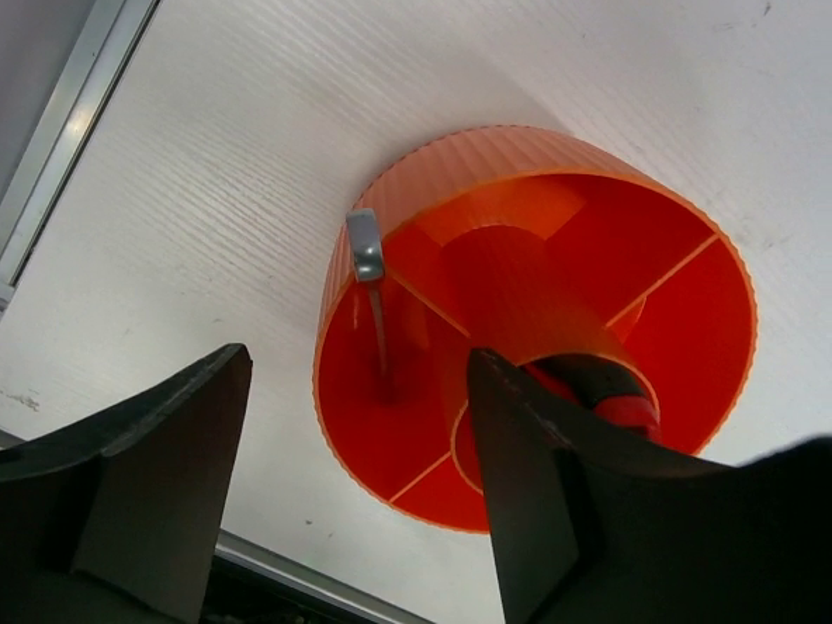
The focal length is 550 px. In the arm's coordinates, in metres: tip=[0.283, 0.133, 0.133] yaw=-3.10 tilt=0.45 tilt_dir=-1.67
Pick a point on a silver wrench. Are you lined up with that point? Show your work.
Silver wrench: at (367, 256)
Spot straight below the gripper: (350, 226)
Offset right in the image ≈ 0.003 m
Offset up in the image ≈ 0.029 m, after correcting for the viewing angle (in raw pixels, the point is below the landing spot)
Image right, in the arm's axes = (cos(yaw), sin(yaw)) = (cos(-3.10), sin(-3.10)) = (-0.999, -0.042)
Image up, in the arm's axes = (-sin(yaw), cos(yaw)) = (0.042, -0.999)
Move = offset right * image right + offset up * image up = 0.003 * (-0.999, -0.042) + 0.029 * (0.042, -0.999) = (-0.002, -0.029) m
Target = tip + move = (0.283, 0.133) + (-0.002, -0.029) = (0.281, 0.104) m
Length of the move = sqrt((-0.002)^2 + (-0.029)^2) = 0.029 m
Lined up (within 0.02 m)? 0.029 >= 0.02, so no
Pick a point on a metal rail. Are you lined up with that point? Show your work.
Metal rail: at (59, 160)
Spot straight below the gripper: (350, 226)
Offset right in the image ≈ -0.133 m
Offset up in the image ≈ 0.029 m
Image right, in the arm's axes = (cos(yaw), sin(yaw)) = (cos(-3.10), sin(-3.10)) = (-0.999, -0.042)
Image up, in the arm's axes = (-sin(yaw), cos(yaw)) = (0.042, -0.999)
Move = offset right * image right + offset up * image up = -0.133 * (-0.999, -0.042) + 0.029 * (0.042, -0.999) = (0.134, -0.023) m
Target = tip + move = (0.283, 0.133) + (0.134, -0.023) = (0.417, 0.110) m
Length of the move = sqrt(0.134^2 + (-0.023)^2) = 0.136 m
Lined up (within 0.02 m)? 0.136 >= 0.02, so no
